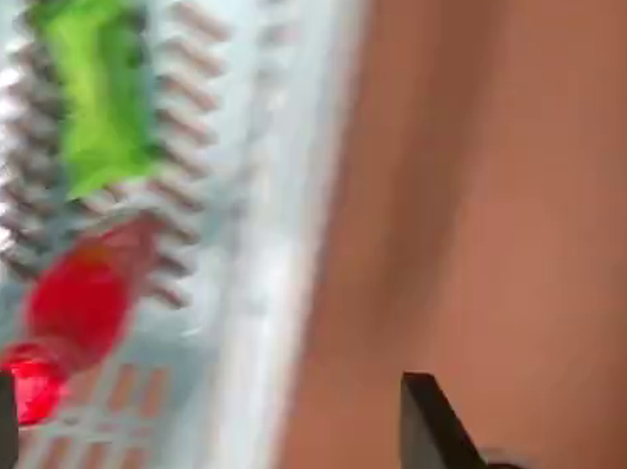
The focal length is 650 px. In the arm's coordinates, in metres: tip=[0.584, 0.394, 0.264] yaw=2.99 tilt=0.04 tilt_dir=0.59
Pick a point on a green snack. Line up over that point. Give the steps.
Green snack: at (84, 27)
Going straight down, the gripper lands at: (249, 179)
Error right in the image: about -0.090 m
Error up in the image: about 0.093 m
Image right, in the arm's axes = (cos(yaw), sin(yaw)) = (cos(2.99), sin(2.99)) = (-0.989, 0.151)
Image up, in the arm's axes = (-sin(yaw), cos(yaw)) = (-0.151, -0.989)
Move = error right * image right + error up * image up = -0.090 * (-0.989, 0.151) + 0.093 * (-0.151, -0.989) = (0.075, -0.106) m
New position = tip + move = (0.584, 0.394) + (0.075, -0.106) = (0.659, 0.288) m
Length of the move = sqrt(0.075^2 + (-0.106)^2) = 0.130 m
Lined up before moving (within 0.02 m)? 0.130 >= 0.02, so no
